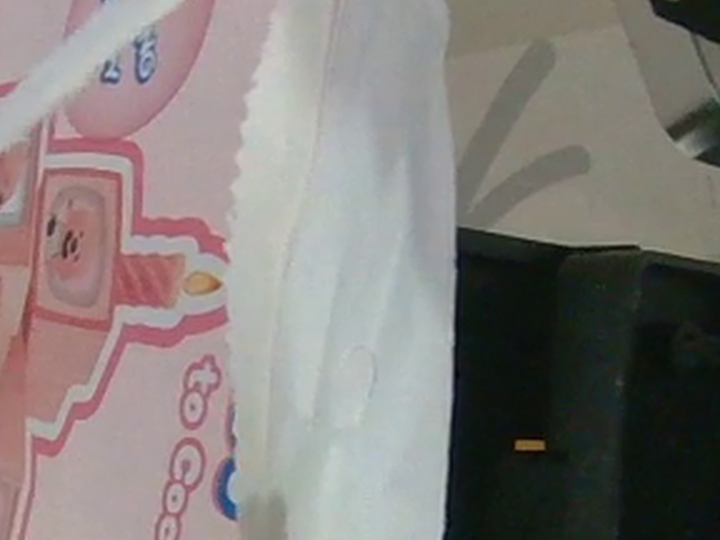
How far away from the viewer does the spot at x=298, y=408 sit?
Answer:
about 0.091 m
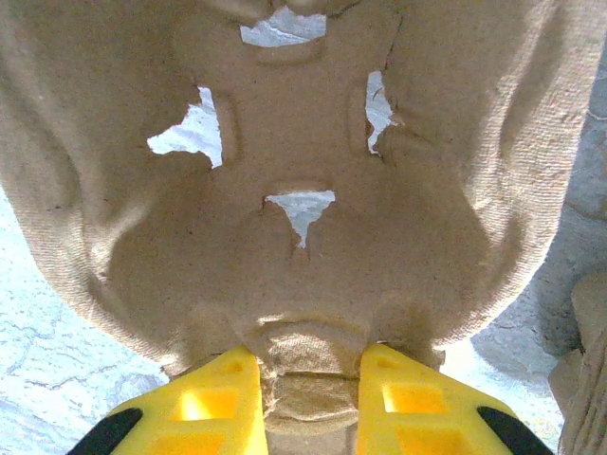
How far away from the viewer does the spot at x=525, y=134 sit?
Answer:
about 0.065 m
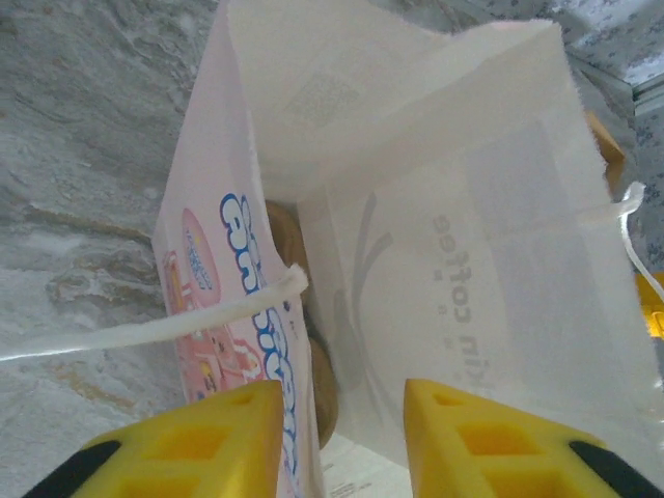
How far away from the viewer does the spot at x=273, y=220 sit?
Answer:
about 0.339 m
